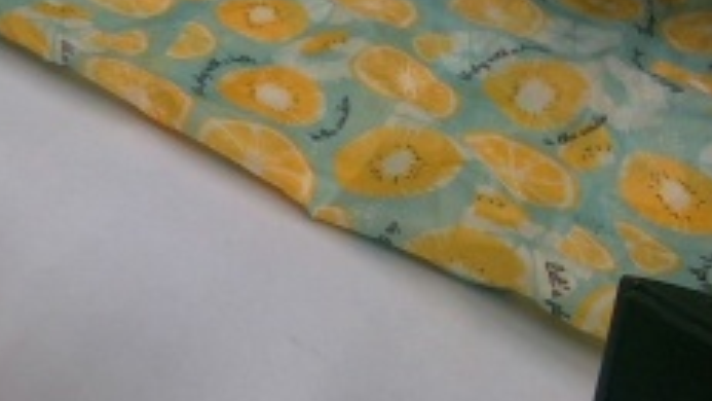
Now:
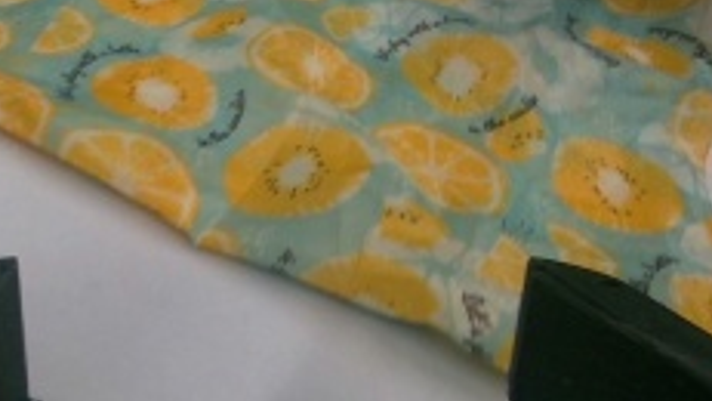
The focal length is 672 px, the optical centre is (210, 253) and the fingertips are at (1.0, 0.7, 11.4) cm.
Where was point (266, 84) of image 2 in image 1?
[368, 93]
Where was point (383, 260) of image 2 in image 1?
[477, 232]
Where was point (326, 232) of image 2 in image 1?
[427, 209]
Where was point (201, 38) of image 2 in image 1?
[309, 53]
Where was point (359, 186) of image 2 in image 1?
[453, 176]
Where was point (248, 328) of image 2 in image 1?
[358, 284]
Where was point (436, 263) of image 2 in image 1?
[522, 238]
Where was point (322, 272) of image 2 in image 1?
[423, 242]
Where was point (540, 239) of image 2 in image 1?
[609, 232]
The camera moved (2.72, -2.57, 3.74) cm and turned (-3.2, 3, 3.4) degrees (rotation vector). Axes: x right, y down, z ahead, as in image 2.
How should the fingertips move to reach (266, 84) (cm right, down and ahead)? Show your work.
Same point in image 1: (368, 93)
Lens distortion: small
Without the rotation = (368, 93) rotated by (3.2, -3, -3.4) degrees = (323, 47)
Shift in x = 323 - 266 = 57 px
Pixels from centre = 323 - 210 = 113 px
Depth = (focal length * move right - pixels from centre * move ahead) / shift = (672 * 2.72 - 113 * 3.74) / 57 = (1827.84 - 422.62) / 57 = 1405.22 / 57 = 24.7 cm
Right of the camera = (x - centre x) * depth / focal length = (266 - 210) * 24.7 / 672 = 2.1 cm
Down from the camera = (y - centre y) * depth / focal length = (84 - 253) * 24.7 / 672 = -6.2 cm
Offset = (right, down, depth) - fingertips = (2.1, -6.2, 24.7) - (1.0, 0.7, 11.4) = (1.1, -6.9, 13.3) cm
Between the fingers? no
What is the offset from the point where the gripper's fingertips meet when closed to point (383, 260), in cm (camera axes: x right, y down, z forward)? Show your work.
Same point in image 1: (477, 232)
Lens distortion: small
Without the rotation = (477, 232) rotated by (3.2, -3, -3.4) degrees = (435, 181)
Shift in y = 181 - 260 = -79 px
Pixels from centre = 181 - 253 = -72 px
Depth = (focal length * move down - pixels from centre * move ahead) / shift = (672 * (-2.57) - (-72) * 3.74) / (-79) = (-1727.04 - (-269.28)) / (-79) = -1457.76 / (-79) = 18.5 cm
Right of the camera = (x - centre x) * depth / focal length = (383 - 210) * 18.5 / 672 = 4.8 cm
Down from the camera = (y - centre y) * depth / focal length = (260 - 253) * 18.5 / 672 = 0.2 cm
Offset = (right, down, depth) - fingertips = (4.8, 0.2, 18.5) - (1.0, 0.7, 11.4) = (3.8, -0.5, 7.1) cm
Between the fingers? no
